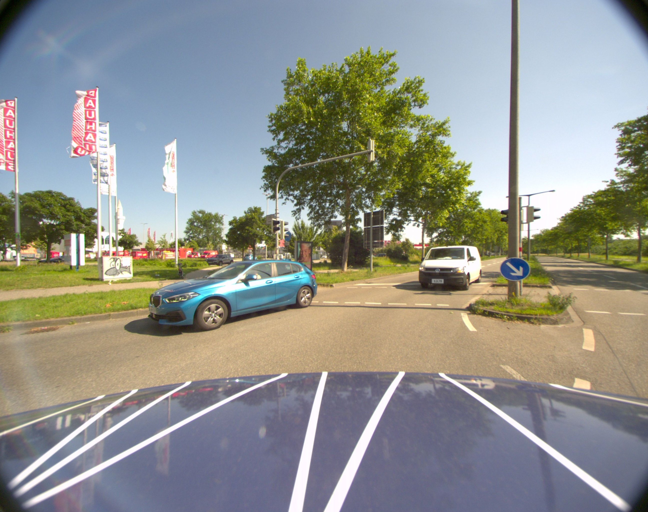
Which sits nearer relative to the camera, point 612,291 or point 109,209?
point 612,291

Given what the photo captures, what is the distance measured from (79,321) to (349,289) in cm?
928

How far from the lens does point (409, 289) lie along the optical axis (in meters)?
10.7

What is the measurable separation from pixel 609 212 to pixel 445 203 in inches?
845

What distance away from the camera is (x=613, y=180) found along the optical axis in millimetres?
26790

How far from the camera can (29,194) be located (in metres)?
24.4

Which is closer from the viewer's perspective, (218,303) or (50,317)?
(218,303)

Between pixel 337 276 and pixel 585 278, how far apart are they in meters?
15.9

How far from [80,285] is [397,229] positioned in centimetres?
2730

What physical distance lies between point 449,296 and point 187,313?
8734 mm

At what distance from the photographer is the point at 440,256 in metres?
11.8

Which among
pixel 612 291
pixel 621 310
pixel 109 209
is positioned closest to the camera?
pixel 621 310

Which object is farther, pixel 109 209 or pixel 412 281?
pixel 109 209

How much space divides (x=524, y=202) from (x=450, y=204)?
17.3m

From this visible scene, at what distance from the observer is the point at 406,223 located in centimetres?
2853

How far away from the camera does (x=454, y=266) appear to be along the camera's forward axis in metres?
9.65

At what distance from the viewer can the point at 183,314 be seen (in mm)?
4314

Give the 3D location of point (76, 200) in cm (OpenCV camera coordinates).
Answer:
(-2966, -694, 2711)

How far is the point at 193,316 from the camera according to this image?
438cm

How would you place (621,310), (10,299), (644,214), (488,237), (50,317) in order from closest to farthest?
(50,317) < (621,310) < (10,299) < (644,214) < (488,237)

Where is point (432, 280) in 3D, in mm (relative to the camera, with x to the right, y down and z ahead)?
(4721, 981, 9991)

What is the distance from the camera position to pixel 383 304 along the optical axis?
25.0ft

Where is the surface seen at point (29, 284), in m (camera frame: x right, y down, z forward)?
(-13.73, 1.18, 10.56)
